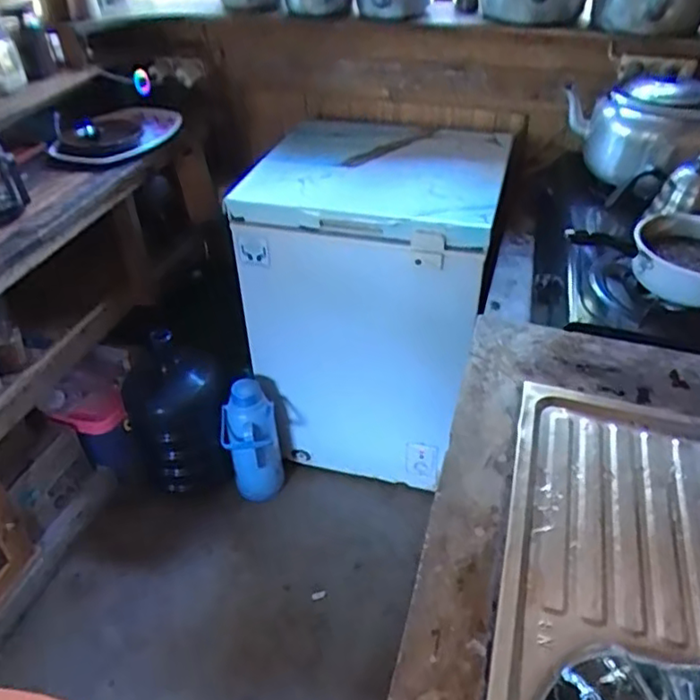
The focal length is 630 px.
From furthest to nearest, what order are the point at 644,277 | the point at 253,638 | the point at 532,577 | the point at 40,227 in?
the point at 253,638
the point at 40,227
the point at 644,277
the point at 532,577

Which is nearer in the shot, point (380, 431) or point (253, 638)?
point (253, 638)

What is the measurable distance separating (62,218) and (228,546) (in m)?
0.917

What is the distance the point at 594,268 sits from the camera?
3.791 feet

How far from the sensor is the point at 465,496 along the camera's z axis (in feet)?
2.350

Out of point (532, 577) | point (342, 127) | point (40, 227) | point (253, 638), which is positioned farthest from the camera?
point (342, 127)

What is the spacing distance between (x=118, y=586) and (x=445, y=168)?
4.364 feet

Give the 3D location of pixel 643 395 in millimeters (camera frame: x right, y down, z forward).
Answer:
(403, 62, 870)

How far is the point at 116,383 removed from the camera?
1745mm

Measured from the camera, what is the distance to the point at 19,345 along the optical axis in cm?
143.3

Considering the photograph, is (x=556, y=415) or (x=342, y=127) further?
(x=342, y=127)

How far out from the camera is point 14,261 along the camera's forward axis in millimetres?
1249

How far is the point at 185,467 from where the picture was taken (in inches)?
69.32

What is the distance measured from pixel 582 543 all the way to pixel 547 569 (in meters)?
0.057

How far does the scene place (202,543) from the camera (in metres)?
1.716

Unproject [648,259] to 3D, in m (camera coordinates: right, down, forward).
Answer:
(0.480, -0.146, 1.016)

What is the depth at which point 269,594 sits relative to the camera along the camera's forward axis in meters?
1.565

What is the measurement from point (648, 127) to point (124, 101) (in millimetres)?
1357

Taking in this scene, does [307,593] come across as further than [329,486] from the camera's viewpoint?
No

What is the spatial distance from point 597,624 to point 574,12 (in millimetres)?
1394

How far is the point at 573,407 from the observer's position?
0.844 m

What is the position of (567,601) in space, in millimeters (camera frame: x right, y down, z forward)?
(216, 248, 626)

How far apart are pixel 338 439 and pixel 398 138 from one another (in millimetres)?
868
